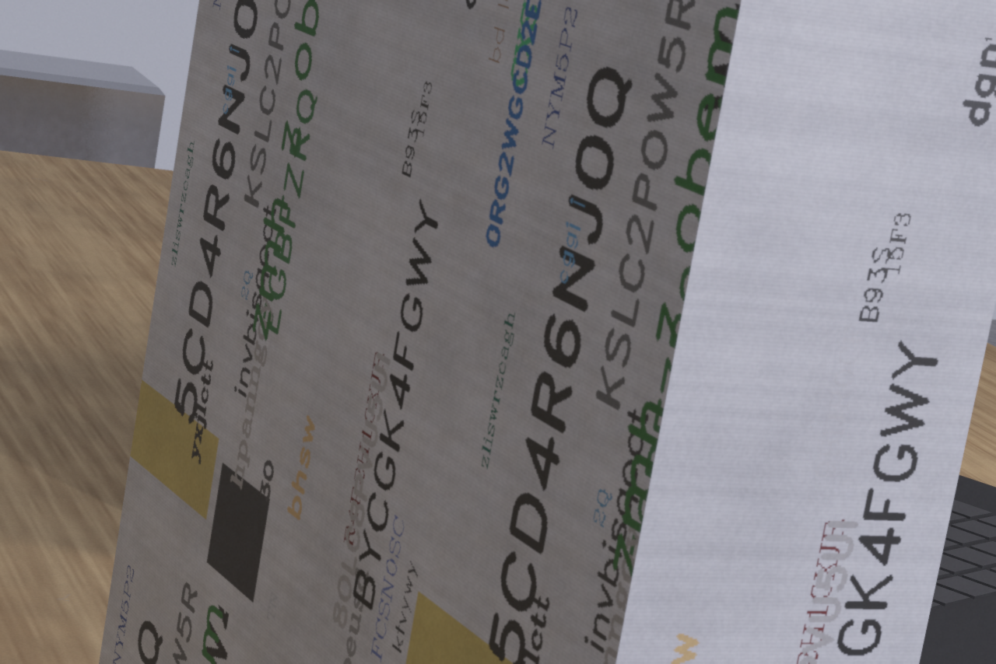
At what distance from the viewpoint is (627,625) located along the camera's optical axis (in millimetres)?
419

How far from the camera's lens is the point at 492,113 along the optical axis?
18.22 inches

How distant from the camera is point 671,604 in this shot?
42.2cm

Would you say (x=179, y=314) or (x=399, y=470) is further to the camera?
(x=179, y=314)

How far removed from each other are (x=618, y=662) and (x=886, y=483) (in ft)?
0.168

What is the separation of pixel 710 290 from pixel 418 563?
0.091m

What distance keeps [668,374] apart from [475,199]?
0.067 meters

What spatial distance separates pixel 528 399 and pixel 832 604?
0.057 metres

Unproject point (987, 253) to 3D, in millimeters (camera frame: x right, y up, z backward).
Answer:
(75, 12, -433)

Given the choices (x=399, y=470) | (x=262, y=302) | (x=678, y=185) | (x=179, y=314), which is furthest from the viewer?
(x=179, y=314)

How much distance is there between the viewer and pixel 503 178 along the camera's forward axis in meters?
0.458

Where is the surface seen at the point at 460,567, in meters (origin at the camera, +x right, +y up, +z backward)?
(-0.006, -0.039, -0.464)

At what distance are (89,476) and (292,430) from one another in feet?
1.382

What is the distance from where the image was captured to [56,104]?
174.7cm

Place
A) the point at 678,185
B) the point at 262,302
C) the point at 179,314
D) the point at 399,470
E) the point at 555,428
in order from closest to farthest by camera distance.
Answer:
the point at 678,185
the point at 555,428
the point at 399,470
the point at 262,302
the point at 179,314

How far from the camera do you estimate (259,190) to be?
54.2 centimetres

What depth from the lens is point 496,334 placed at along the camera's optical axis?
45.8 centimetres

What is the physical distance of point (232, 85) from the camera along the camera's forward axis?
0.556 metres

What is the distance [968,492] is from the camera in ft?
3.531

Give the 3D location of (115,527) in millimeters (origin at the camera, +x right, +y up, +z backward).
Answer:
(-119, -61, -880)

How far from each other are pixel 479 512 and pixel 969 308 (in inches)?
3.38

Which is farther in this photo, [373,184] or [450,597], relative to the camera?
[373,184]

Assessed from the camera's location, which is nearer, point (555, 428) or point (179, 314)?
point (555, 428)
